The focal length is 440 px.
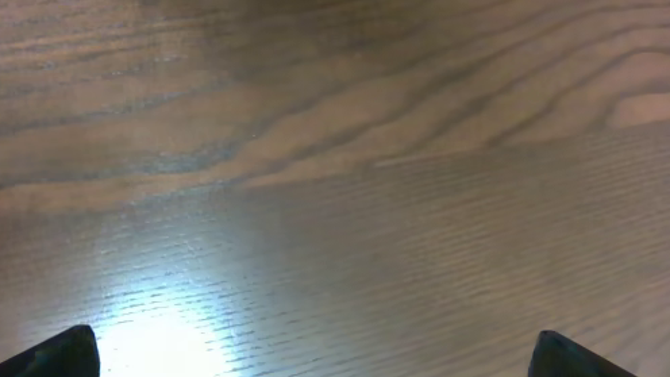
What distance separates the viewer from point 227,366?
242 millimetres

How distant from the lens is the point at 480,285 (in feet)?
0.880

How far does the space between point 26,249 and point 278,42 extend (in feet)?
0.550

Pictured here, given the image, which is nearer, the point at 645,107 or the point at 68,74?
the point at 68,74

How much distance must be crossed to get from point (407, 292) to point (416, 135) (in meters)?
0.091

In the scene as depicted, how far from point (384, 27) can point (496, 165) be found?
0.102 meters

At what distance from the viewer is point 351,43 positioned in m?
0.236

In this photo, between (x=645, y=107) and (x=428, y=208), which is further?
(x=645, y=107)

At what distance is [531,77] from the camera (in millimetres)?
259

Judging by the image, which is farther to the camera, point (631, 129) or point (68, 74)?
point (631, 129)

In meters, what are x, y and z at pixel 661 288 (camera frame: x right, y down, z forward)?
(0.215, 0.066, 0.295)

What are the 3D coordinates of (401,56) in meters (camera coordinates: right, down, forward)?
(0.036, -0.072, 0.242)

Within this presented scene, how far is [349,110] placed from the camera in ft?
0.786

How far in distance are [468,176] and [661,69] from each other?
0.138m

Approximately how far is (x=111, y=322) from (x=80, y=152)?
0.300 feet

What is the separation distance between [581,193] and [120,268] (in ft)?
0.891

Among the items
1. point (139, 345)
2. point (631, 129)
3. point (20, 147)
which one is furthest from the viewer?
point (631, 129)

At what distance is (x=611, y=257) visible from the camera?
285mm

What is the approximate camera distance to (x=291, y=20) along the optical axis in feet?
0.749

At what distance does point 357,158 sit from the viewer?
244mm

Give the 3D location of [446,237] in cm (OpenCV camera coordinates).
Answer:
(6.5, 2.9, 26.0)

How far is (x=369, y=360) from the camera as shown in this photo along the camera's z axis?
10.19 inches

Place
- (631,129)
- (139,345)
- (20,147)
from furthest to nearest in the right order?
(631,129) → (139,345) → (20,147)
